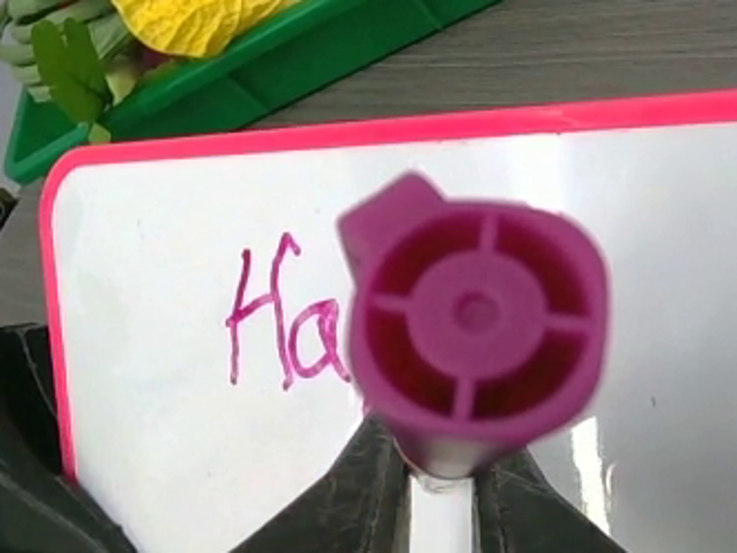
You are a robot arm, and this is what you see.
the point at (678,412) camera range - 160 mm.
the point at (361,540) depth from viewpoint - 87 mm.
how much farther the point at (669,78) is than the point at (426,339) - 329 mm.
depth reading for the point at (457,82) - 464 mm.
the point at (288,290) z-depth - 225 mm.
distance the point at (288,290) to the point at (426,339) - 174 mm.
